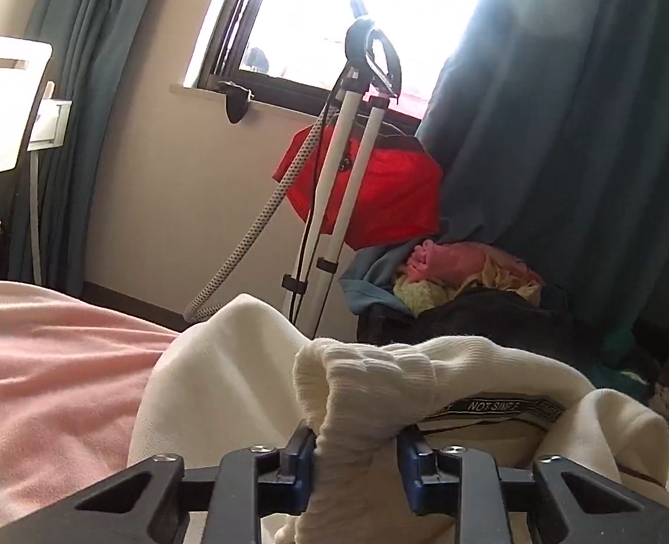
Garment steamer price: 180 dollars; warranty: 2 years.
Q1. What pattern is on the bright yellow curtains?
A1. The curtains are not yellow; they are plain blue-green.

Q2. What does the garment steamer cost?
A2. The garment steamer costs 180 dollars.

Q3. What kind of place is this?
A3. It is an indoor room with a window and a pile of clothes.

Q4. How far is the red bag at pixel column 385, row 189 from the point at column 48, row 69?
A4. 108.5 centimeters

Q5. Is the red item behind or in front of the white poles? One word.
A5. Behind

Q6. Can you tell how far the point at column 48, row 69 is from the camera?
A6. 102.1 centimeters

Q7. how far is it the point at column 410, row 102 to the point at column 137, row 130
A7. 110.7 centimeters

